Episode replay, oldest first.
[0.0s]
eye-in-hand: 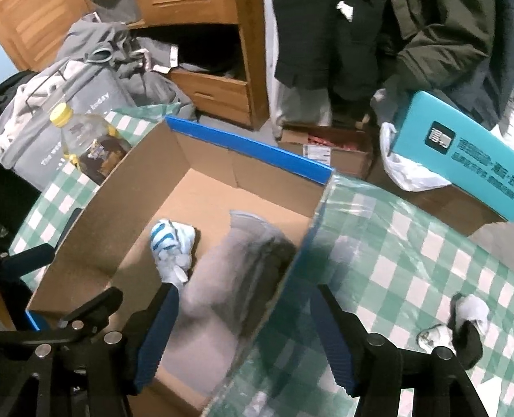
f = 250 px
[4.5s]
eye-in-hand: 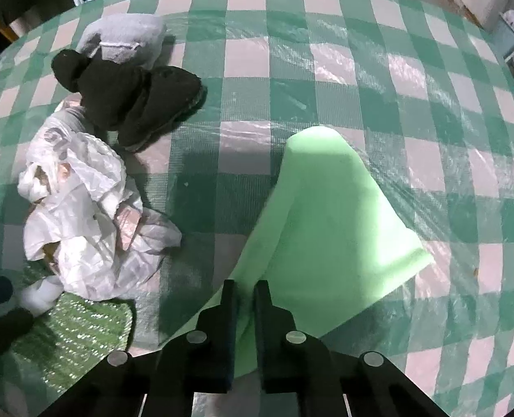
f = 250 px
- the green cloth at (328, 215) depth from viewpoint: 0.13 meters
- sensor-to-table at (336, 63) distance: 0.15 meters
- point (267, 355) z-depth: 0.07 meters
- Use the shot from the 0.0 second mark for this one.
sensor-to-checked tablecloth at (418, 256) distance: 0.28 meters
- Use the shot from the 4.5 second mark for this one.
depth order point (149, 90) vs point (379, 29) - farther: point (379, 29)
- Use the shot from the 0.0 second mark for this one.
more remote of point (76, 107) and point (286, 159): point (76, 107)
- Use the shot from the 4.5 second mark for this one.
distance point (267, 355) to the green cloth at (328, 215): 0.08 meters
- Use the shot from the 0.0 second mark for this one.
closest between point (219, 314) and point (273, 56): point (219, 314)
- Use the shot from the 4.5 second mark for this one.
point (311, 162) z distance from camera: 0.14 meters
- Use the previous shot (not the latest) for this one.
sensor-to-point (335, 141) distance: 0.73 meters
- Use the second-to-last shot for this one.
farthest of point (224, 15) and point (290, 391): point (224, 15)
